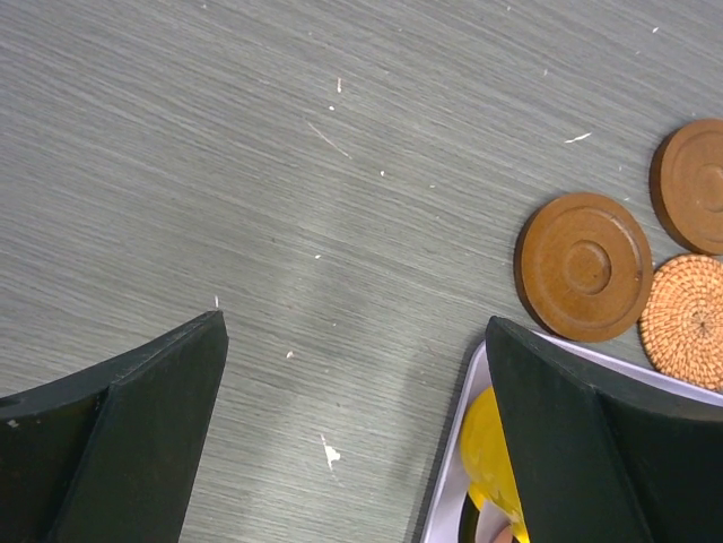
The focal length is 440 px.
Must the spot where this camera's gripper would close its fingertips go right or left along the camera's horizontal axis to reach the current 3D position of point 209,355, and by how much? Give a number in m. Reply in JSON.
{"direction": "left", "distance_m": 0.043}

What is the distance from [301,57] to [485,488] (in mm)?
297

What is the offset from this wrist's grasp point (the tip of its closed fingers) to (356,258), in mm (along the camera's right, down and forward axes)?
(-2, -27, 145)

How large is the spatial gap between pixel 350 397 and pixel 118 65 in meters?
0.256

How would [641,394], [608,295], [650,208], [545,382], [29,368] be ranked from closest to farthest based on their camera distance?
[641,394]
[545,382]
[29,368]
[608,295]
[650,208]

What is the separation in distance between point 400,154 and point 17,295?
0.824 feet

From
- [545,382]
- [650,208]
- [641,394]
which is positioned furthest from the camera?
[650,208]

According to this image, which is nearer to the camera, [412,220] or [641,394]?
[641,394]

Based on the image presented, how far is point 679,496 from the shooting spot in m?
0.062

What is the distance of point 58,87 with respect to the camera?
26.6cm

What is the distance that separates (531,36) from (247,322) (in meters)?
0.297

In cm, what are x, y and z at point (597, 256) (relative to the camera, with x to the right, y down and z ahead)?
(17.3, -1.3, 32.4)

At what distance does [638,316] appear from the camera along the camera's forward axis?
1.060ft

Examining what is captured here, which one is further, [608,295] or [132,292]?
[608,295]

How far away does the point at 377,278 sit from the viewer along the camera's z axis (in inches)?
11.67

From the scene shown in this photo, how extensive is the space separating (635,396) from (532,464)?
0.039 meters

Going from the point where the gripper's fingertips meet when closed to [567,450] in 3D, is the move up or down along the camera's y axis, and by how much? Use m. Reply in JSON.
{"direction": "down", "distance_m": 0.020}

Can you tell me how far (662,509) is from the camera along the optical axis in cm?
6.6

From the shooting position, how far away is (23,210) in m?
0.257

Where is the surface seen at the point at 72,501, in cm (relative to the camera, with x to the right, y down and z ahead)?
(-4.7, 3.7, 7.1)

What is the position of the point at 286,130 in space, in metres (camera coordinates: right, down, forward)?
(-0.050, -0.094, 0.292)

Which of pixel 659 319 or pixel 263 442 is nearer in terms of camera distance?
pixel 263 442

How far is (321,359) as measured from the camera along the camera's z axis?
0.285 metres

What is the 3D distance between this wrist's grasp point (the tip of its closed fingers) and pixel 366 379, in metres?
0.150

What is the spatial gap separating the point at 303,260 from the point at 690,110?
0.340 metres

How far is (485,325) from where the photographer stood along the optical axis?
0.309 m

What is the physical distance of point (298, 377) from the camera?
11.08 inches
